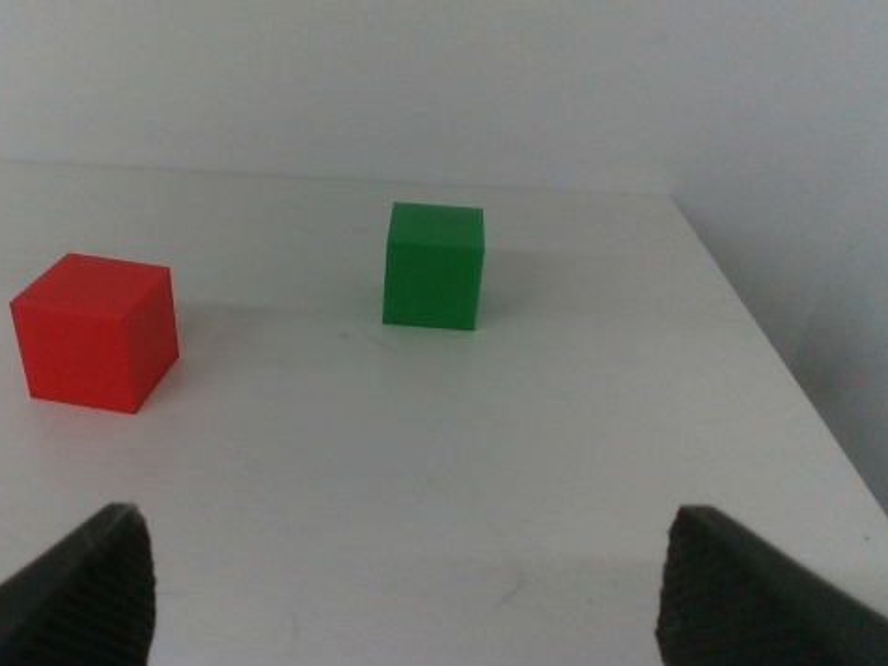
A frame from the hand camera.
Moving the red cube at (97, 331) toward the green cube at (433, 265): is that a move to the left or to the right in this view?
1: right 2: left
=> 1
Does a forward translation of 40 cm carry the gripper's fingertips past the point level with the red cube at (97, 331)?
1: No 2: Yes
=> 2
